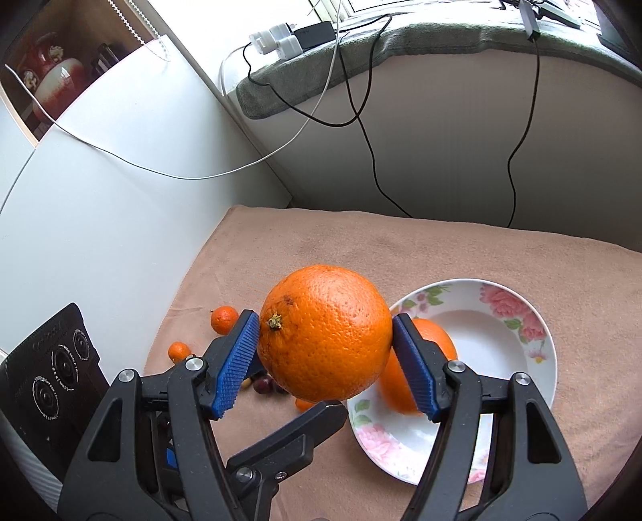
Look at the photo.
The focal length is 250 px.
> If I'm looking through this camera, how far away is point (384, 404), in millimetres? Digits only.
179
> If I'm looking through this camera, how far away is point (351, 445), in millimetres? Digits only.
177
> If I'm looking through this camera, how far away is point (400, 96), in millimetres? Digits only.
272
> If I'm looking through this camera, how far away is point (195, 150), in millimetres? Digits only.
394
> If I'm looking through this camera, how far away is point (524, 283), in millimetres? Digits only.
184
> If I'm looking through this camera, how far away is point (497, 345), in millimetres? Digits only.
165
